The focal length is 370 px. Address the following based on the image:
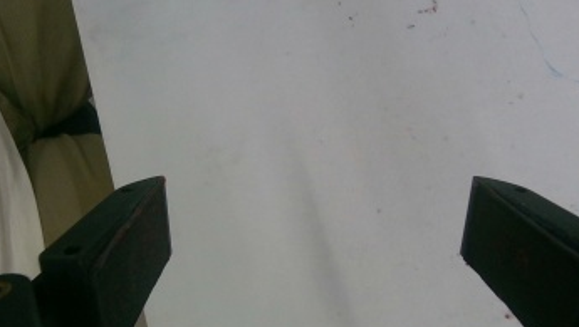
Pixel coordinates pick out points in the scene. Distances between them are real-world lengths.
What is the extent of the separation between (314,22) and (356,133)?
0.082 metres

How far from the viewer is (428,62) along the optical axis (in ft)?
0.811

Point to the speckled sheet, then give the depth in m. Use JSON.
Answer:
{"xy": [321, 181], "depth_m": 0.238}

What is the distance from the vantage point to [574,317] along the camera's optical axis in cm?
6.6

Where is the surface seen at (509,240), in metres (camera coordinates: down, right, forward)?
(0.018, 0.050, 0.083)

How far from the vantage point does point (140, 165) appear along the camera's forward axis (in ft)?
0.797

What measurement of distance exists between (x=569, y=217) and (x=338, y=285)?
0.550ft

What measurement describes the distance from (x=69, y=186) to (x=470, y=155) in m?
0.344

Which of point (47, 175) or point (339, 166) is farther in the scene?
point (47, 175)

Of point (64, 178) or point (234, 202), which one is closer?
point (234, 202)

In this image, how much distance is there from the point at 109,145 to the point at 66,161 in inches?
5.84

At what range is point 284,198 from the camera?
237 millimetres

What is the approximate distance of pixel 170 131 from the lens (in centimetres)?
24.6

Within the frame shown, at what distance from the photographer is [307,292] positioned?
22.7 centimetres

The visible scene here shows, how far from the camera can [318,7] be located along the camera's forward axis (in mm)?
255

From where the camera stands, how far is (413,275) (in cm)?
22.7

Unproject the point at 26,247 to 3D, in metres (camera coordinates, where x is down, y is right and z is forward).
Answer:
(0.074, -0.232, 0.312)

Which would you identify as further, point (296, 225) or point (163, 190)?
point (296, 225)
